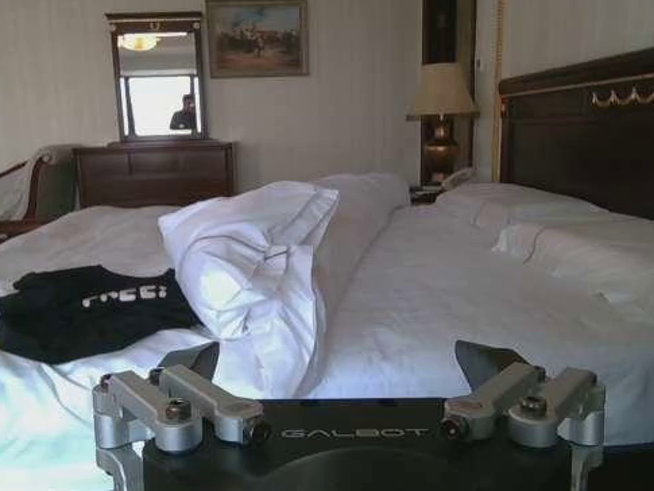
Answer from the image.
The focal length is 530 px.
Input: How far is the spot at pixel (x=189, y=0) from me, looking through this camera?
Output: 401.5 cm.
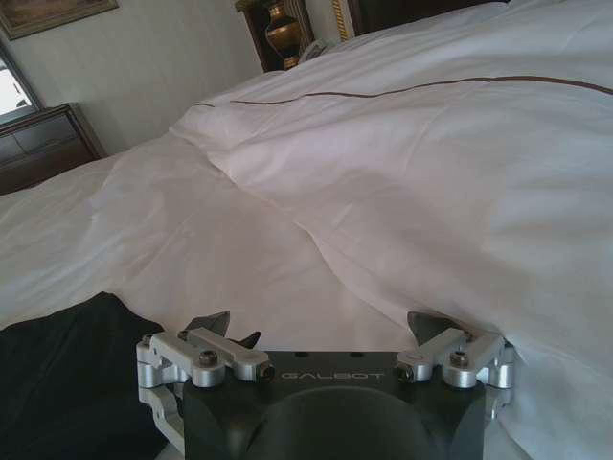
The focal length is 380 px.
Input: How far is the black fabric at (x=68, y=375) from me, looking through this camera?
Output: 28.2 cm.
